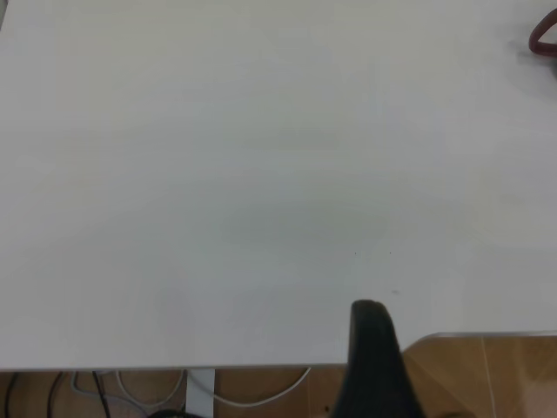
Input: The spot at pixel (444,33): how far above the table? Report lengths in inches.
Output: 0.0 inches
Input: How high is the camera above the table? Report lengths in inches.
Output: 18.2 inches
